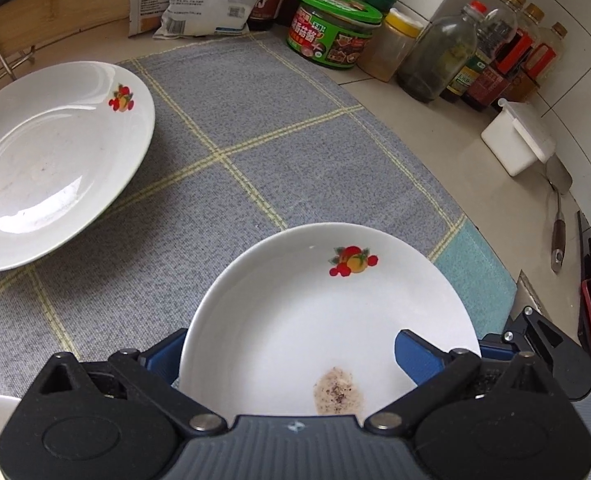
[request] The white box at pixel (513, 143) — depth?
[reply] Approximately 35.8 centimetres
[request] What's the distance to the grey checked cloth at pixel (258, 147) from the camera position?
[reply] Approximately 22.5 centimetres
[request] How far is the spatula at pixel (558, 213) from me, looking through this camera?
[reply] Approximately 39.4 centimetres
[request] What depth does the camera see the white plate at pixel (299, 312) at?
[reply] Approximately 16.8 centimetres
[request] how about point (219, 402), is it farther than 9 centimetres from the camera
(Y/N)
[reply] Y
[request] Point (109, 363) or point (233, 346): which one is farther away from the camera?
[reply] Point (233, 346)
